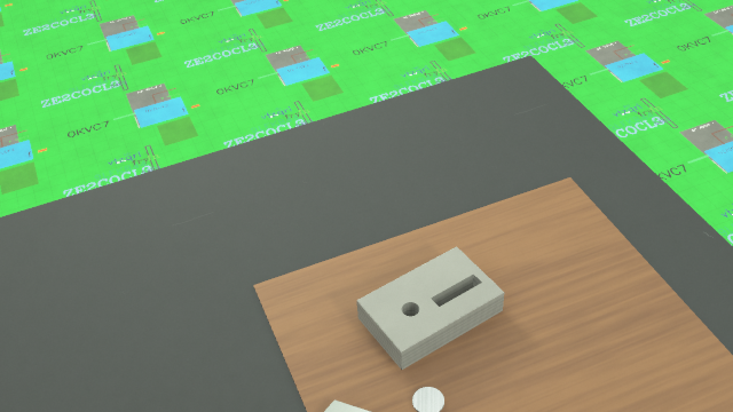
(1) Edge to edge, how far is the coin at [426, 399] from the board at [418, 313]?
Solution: Approx. 0.8 in.
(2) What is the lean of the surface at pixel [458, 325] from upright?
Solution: Approx. 1 degree.
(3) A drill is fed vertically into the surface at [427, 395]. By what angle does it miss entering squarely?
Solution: Approx. 0 degrees.
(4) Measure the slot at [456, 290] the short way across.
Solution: Approx. 0.4 in.
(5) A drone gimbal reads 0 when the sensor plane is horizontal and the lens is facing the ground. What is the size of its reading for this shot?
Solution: Approx. 46 degrees.
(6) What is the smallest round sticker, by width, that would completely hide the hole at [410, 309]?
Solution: Approx. 0.5 in.
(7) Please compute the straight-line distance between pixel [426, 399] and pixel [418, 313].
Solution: Approx. 2.3 in.
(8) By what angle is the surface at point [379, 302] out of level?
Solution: Approx. 0 degrees.
